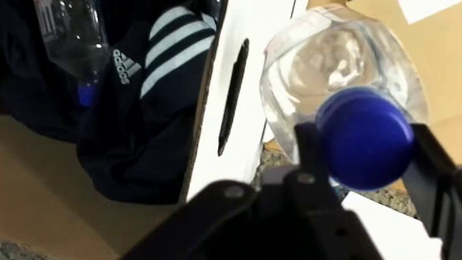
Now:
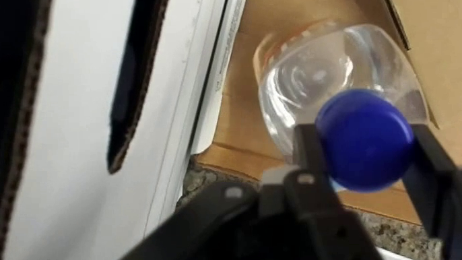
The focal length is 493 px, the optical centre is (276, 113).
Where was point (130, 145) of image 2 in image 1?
[228, 140]
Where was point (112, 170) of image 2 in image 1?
[219, 154]
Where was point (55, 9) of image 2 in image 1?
[205, 119]
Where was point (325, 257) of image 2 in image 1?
on the gripper
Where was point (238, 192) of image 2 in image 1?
on the gripper
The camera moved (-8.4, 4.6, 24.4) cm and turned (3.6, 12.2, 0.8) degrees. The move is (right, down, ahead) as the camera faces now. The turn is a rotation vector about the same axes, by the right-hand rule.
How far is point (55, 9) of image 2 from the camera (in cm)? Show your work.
Same point in image 1: (205, 119)
Lens distortion: small
With the camera's turn undone = (205, 119) rotated by (-3.6, -12.2, -0.8) degrees = (93, 153)
Parallax in y = 153 - 9 = 144 px
Pixels from centre = 153 - 113 = 40 px
Depth = (focal length · move down - pixels from centre · move ahead) / parallax = (493 · 4.6 - 40 · 24.4) / 144 = (2267.8 - 976) / 144 = 1291.8 / 144 = 9.0 cm
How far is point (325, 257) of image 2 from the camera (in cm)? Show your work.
Same point in image 1: it moves with the camera, so can't triangulate
Depth ≈ 9.1 cm
